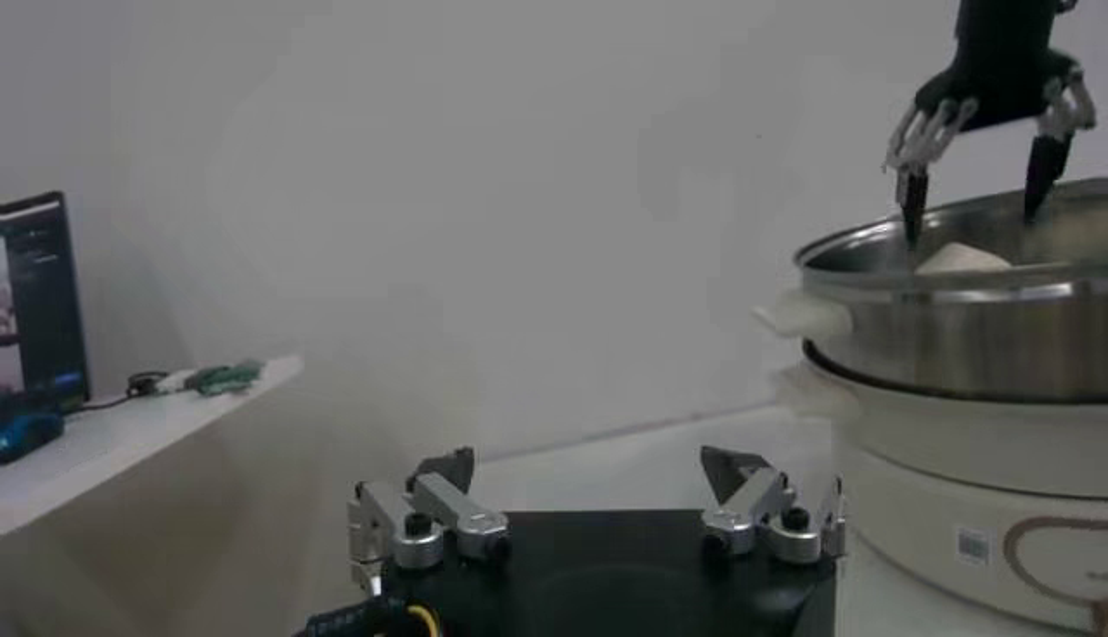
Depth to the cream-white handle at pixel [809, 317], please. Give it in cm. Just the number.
38.0
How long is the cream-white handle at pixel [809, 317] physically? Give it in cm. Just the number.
6.9
